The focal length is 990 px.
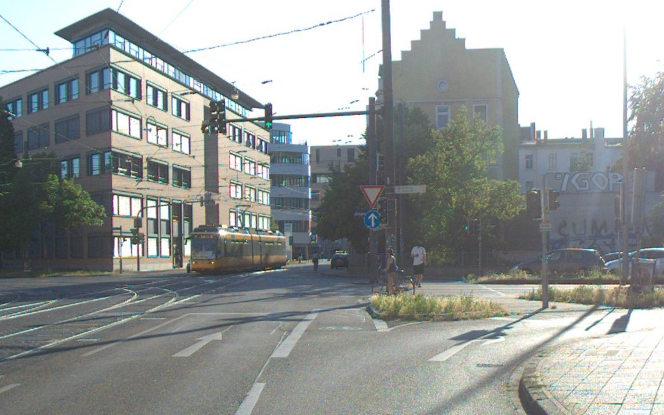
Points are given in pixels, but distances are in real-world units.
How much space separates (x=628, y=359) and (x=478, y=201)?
2074 inches

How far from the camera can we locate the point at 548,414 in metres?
9.21

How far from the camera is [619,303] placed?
27.1 metres

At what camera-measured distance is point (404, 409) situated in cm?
991

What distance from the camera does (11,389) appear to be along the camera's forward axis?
1151cm

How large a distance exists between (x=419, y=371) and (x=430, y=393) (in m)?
1.97

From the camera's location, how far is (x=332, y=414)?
9.64 m

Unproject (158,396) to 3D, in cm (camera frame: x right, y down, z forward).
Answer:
(-185, 194, 1071)

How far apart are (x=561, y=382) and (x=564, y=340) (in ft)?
21.6

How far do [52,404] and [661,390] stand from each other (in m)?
6.23

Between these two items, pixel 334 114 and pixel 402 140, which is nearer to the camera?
pixel 334 114

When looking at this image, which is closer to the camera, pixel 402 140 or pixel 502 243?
pixel 502 243

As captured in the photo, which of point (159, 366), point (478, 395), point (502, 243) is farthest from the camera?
point (502, 243)

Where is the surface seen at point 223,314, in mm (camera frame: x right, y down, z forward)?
(-2775, 2616, 25420)

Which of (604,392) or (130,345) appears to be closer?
(604,392)

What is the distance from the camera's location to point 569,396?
9.69 meters

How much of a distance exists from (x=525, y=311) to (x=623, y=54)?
61.3 feet

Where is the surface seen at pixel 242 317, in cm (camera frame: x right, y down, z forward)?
(-212, 251, 2368)

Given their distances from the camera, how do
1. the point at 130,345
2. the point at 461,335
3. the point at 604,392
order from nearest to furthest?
1. the point at 604,392
2. the point at 130,345
3. the point at 461,335

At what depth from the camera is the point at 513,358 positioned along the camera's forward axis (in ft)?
47.6

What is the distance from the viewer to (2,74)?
1493 inches

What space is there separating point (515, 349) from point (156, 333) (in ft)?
23.9

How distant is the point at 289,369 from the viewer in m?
13.3
